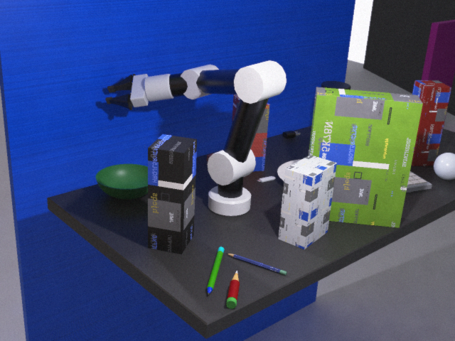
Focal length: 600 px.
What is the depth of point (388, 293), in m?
2.551
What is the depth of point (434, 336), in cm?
230.2
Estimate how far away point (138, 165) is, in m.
1.362
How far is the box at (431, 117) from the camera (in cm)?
153.2
